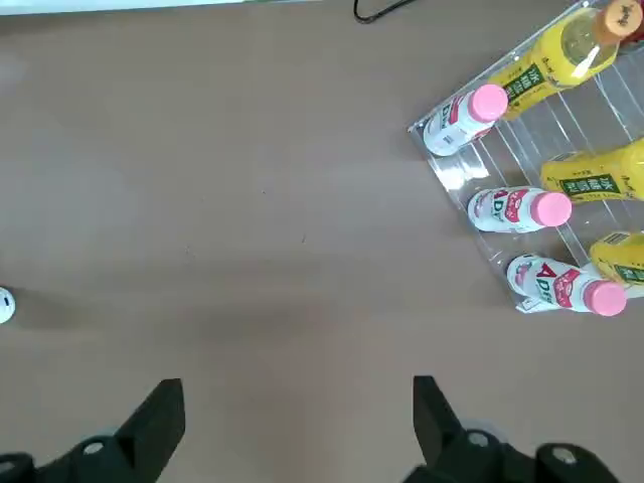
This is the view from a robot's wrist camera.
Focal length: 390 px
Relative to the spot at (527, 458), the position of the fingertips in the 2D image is higher.
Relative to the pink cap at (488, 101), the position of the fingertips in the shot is lower.
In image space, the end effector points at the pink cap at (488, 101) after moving up.
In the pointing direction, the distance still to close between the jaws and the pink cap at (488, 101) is 28.4 cm.
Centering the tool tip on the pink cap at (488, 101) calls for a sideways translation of 18.5 cm right.
